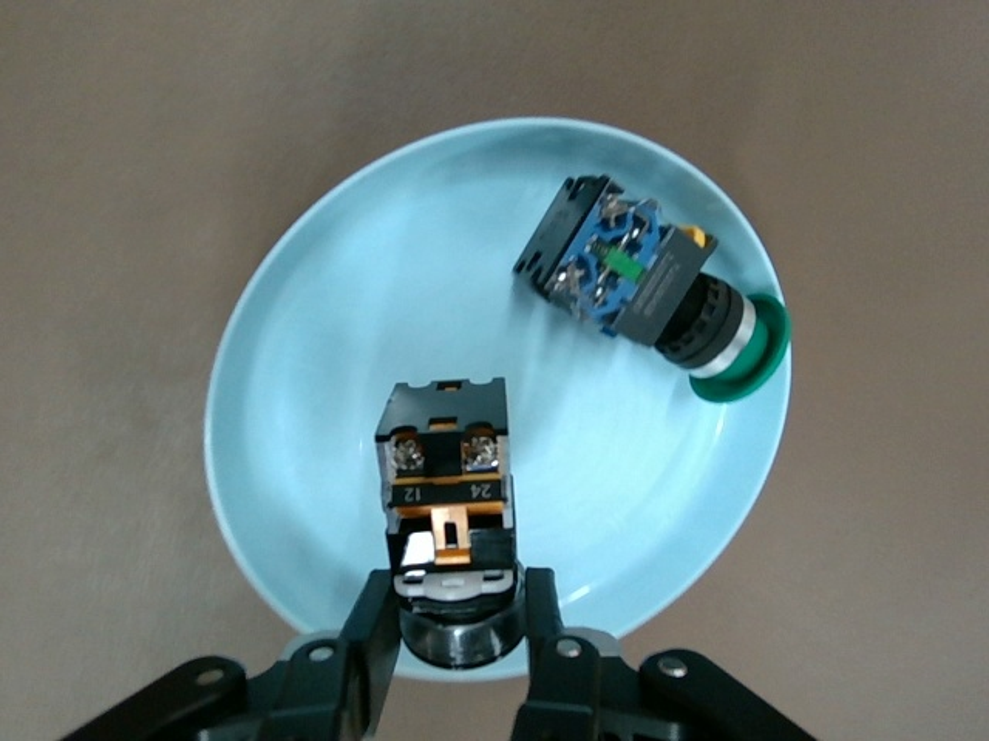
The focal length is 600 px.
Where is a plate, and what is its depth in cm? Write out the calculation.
Location: (390, 286)
Opposite edges: (213, 371), (788, 380)
Size in pixels = √((788 - 213)² + (380 - 371)²) = 575 px
Actual size ≈ 17.6 cm
Depth = focal length × actual size / size in pixels = 600 × 17.6 / 575 = 18.4 cm
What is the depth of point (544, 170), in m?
0.171
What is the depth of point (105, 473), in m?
0.173
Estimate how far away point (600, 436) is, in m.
0.212
